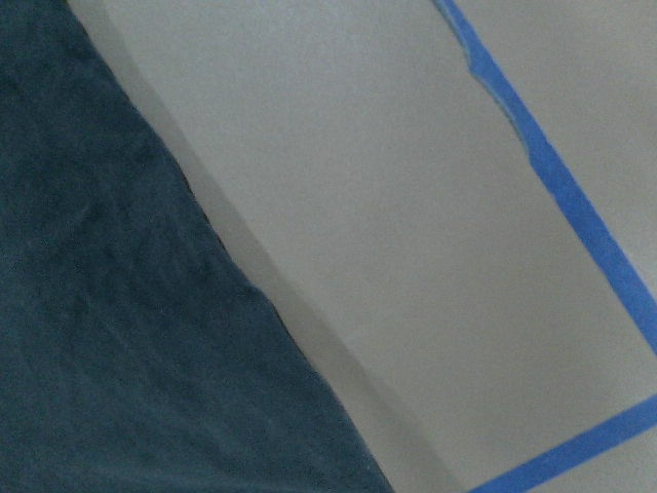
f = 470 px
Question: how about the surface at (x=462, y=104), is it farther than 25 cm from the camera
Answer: no

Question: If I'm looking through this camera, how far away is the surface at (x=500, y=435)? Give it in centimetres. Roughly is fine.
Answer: It's 20 cm away.

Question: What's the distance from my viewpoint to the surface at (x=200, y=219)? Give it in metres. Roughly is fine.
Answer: Around 0.21 m.

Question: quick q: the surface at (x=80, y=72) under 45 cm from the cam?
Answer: yes

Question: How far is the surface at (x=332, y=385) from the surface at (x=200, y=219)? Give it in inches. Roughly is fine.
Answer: Straight line: 4 in.

